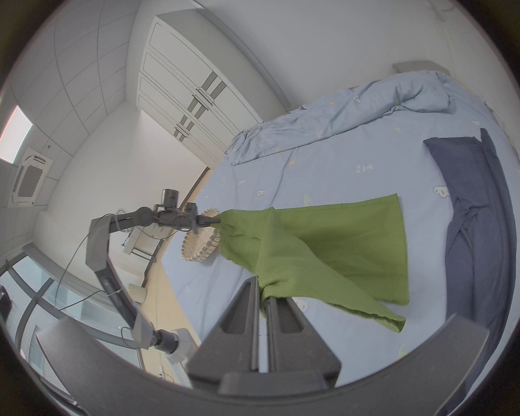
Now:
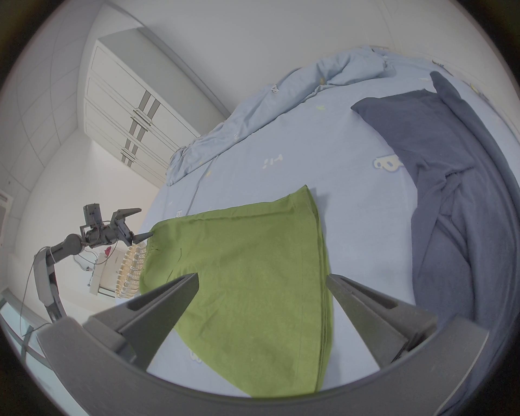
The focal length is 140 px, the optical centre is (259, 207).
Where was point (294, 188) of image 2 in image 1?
[384, 194]
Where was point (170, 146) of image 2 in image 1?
[229, 127]
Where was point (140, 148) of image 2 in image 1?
[196, 125]
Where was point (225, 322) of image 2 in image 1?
[342, 275]
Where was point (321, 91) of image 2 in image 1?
[396, 112]
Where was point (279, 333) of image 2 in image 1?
[380, 278]
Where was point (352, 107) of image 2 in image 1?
[424, 141]
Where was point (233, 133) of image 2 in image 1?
[315, 130]
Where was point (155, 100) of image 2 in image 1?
[221, 82]
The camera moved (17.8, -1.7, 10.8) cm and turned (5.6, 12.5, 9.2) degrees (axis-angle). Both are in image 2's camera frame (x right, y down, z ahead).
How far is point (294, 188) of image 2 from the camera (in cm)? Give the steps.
Match in image 1: (384, 194)
Lens distortion: too large to triangulate
Depth by eye ≈ 22.9 cm
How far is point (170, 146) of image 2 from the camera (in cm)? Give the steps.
Match in image 1: (229, 127)
Lens distortion: too large to triangulate
Depth by eye ≈ 127.5 cm
